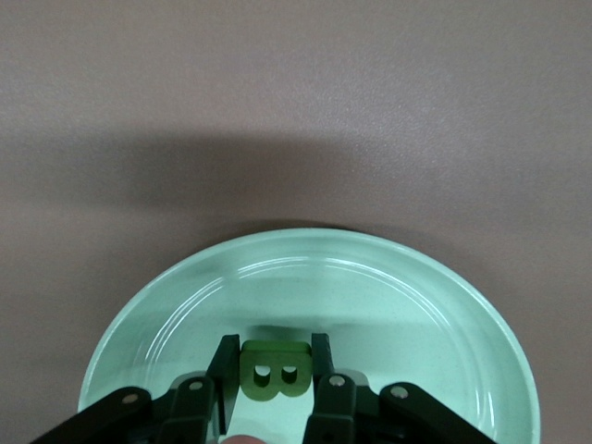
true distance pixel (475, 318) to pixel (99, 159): 175 mm.
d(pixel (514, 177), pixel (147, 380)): 190 mm.
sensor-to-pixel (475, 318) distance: 150 mm.
